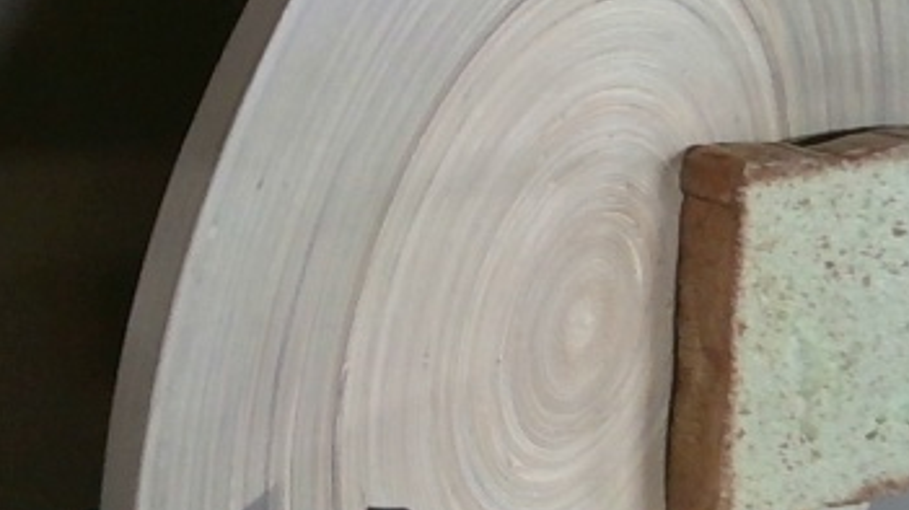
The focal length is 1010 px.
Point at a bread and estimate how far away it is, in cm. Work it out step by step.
Position in the image: (861, 286)
Edges: (851, 500), (871, 130)
Apparent span = sqrt((871 - 851)^2 + (500 - 130)^2) = 371 px
Real span ≈ 10.8 cm
Depth = focal length * real span / apparent span = 1010 * 10.8 / 371 = 29.4 cm
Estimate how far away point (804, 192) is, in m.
0.257
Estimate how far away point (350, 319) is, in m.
0.176
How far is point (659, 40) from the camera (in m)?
0.235
